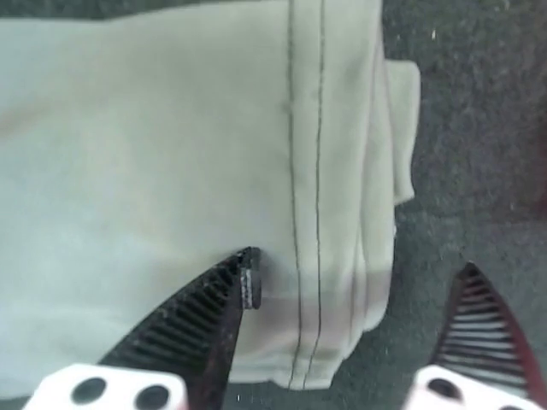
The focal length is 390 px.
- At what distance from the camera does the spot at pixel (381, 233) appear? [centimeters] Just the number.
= 15
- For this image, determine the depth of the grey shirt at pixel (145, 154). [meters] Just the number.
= 0.14
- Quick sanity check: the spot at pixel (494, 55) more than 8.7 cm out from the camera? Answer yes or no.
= yes
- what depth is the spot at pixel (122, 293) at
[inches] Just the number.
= 6
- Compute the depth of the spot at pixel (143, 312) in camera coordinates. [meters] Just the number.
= 0.16
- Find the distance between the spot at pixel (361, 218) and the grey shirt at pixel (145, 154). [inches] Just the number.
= 3
